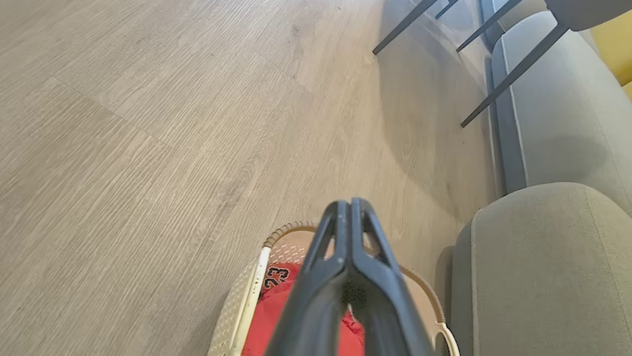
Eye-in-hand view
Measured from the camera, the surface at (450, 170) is 39.7 inches away.
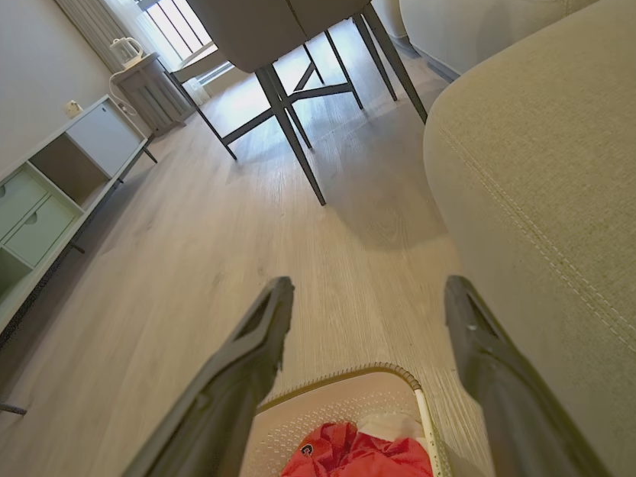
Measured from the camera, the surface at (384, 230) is 35.3 inches away.
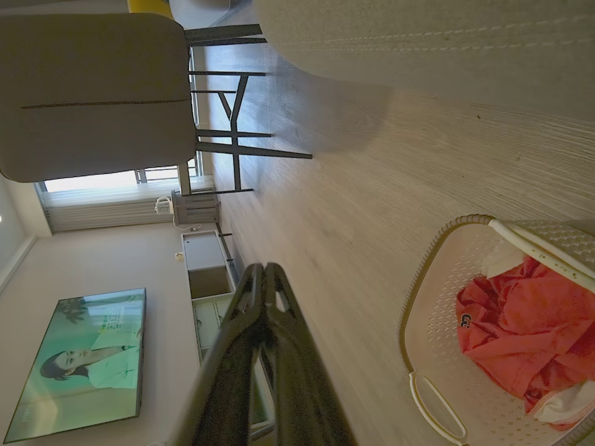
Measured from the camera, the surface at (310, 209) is 46.5 inches away.
